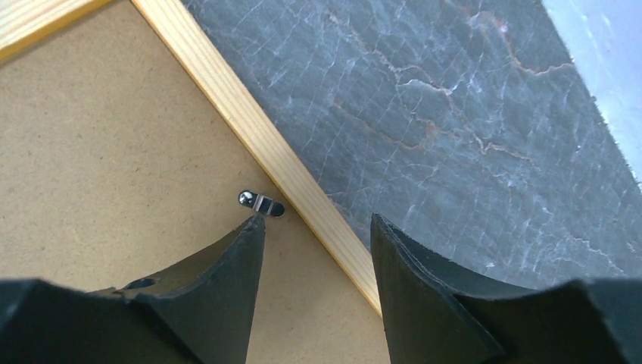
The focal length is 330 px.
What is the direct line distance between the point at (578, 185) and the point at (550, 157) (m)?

around 0.04 meters

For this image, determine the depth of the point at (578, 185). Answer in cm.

around 26 centimeters

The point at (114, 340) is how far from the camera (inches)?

around 2 inches

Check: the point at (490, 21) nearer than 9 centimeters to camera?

nope

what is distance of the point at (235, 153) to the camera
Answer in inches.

around 6 inches

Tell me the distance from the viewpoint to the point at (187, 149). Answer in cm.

around 14 centimeters

